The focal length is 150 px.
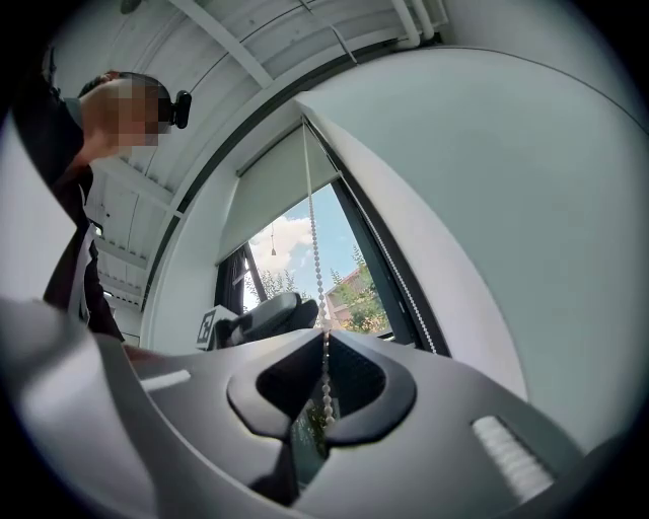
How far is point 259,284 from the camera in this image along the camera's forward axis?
32.44 inches

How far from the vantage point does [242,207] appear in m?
0.81

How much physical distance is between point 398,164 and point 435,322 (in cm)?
25.3

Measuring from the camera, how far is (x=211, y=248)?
68.1cm

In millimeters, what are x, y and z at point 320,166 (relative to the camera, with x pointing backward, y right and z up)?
(-577, -38, 380)

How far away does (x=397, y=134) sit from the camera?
0.371ft

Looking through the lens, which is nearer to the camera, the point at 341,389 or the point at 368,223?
the point at 341,389

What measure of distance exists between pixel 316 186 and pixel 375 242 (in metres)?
0.33

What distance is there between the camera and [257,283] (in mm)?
822

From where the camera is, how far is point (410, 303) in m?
0.26

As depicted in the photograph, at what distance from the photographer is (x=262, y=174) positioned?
85.9 centimetres

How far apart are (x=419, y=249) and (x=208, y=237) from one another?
92.1 cm

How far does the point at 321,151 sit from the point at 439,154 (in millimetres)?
695

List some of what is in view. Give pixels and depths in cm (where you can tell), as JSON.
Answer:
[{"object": "bead chain", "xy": [316, 258]}, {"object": "blind", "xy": [279, 181], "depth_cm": 70.1}]

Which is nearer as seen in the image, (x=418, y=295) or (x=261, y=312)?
(x=261, y=312)

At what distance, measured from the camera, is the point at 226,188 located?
0.94m

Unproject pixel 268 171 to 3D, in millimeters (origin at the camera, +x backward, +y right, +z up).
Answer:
(-829, -380, 533)

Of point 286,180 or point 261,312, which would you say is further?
point 286,180
